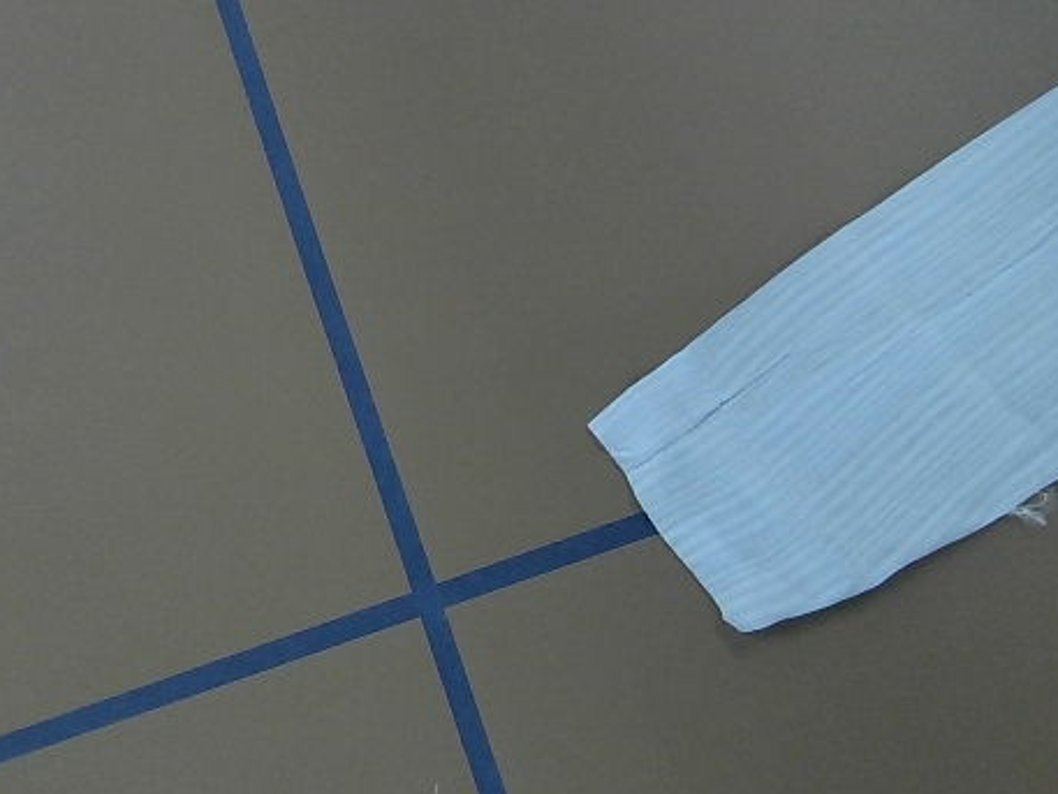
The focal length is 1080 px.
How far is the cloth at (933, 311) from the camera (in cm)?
40.8
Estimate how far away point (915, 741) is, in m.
0.40
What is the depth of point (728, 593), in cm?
41.3
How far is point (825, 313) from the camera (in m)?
0.43
